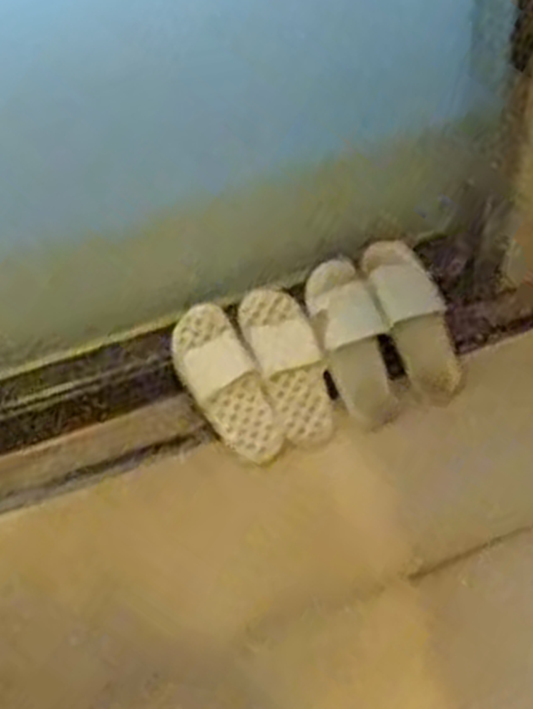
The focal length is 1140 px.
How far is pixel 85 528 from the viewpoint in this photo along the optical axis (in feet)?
5.390

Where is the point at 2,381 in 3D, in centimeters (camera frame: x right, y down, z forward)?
(-37.9, 4.0, 167.7)

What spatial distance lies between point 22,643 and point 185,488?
311mm

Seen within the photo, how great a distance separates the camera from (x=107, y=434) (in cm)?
168.9

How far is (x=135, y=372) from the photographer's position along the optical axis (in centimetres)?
170.9

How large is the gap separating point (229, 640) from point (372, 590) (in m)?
0.219

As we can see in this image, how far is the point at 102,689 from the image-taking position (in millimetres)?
1595

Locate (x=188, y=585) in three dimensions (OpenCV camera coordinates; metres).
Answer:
(-0.112, 0.332, 1.629)

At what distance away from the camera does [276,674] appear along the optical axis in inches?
63.42

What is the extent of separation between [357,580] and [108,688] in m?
0.382

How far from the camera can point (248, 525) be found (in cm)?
163.0

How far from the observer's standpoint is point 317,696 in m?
1.605

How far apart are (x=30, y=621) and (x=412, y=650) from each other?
0.541m

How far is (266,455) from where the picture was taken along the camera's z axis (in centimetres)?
171.2

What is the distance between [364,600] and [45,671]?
18.02 inches

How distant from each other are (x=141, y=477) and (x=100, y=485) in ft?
0.196

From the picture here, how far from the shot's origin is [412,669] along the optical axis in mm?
1584

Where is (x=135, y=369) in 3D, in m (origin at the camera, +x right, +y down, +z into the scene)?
(-0.193, 0.024, 1.711)
